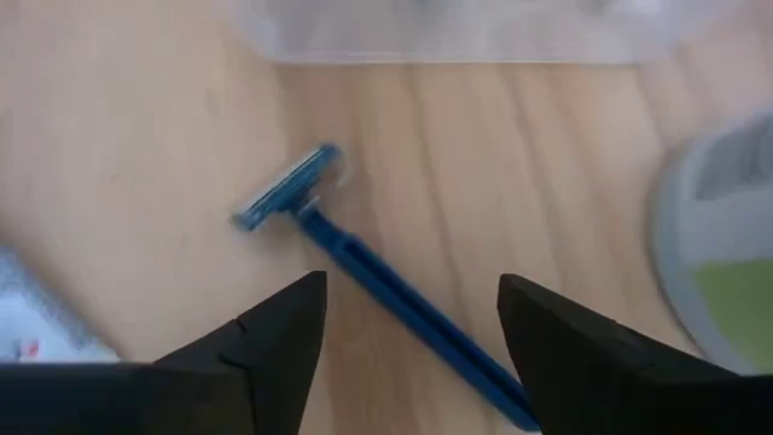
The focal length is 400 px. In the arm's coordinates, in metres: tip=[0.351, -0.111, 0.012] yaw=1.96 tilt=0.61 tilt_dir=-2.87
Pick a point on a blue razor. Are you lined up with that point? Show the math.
Blue razor: at (361, 261)
Where the gripper would land, going straight down: (410, 291)
Offset right in the image: about -0.016 m
Offset up in the image: about 0.010 m
Image right, in the arm's axes = (cos(yaw), sin(yaw)) = (cos(1.96), sin(1.96)) = (-0.379, 0.925)
Image up, in the arm's axes = (-sin(yaw), cos(yaw)) = (-0.925, -0.379)
Move = offset right * image right + offset up * image up = -0.016 * (-0.379, 0.925) + 0.010 * (-0.925, -0.379) = (-0.003, -0.019) m
Target = tip + move = (0.351, -0.111) + (-0.003, -0.019) = (0.348, -0.130) m
Length of the move = sqrt((-0.003)^2 + (-0.019)^2) = 0.019 m
Lined up (within 0.02 m)? 0.019 < 0.02, so yes
